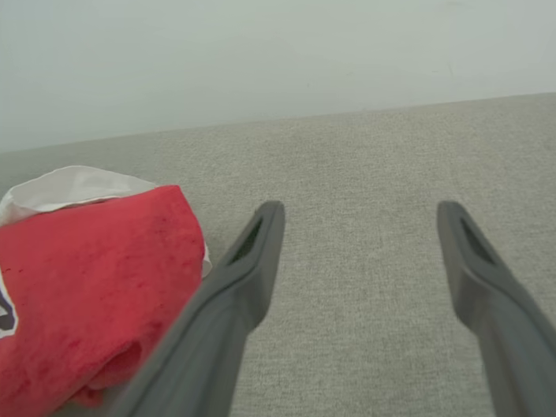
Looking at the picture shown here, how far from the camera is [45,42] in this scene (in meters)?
0.66

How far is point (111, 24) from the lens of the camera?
2.050ft

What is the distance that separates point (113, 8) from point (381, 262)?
582mm

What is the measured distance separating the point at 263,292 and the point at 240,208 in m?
0.24

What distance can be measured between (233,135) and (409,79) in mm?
321

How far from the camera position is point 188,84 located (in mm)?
665

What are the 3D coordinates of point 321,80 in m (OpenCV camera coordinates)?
(0.070, -0.210, 0.618)

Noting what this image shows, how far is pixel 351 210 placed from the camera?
0.29 m

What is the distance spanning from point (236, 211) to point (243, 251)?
0.23 meters

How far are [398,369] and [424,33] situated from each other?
1.700 ft

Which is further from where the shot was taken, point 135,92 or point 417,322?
point 135,92

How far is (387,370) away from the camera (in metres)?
0.20

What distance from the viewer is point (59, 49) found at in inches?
26.22

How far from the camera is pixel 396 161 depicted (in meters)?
0.33

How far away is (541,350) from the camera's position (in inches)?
2.35

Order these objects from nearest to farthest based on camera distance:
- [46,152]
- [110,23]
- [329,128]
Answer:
[329,128], [46,152], [110,23]

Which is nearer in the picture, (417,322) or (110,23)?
(417,322)

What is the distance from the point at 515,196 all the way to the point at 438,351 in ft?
0.48

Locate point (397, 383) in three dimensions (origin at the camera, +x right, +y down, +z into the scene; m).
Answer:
(0.060, 0.089, 0.191)

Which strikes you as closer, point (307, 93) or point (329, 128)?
point (329, 128)

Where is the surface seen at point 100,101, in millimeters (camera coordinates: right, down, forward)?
(-298, -185, 712)

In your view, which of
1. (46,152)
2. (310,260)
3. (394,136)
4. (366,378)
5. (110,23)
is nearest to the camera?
(366,378)

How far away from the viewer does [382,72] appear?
0.59 metres
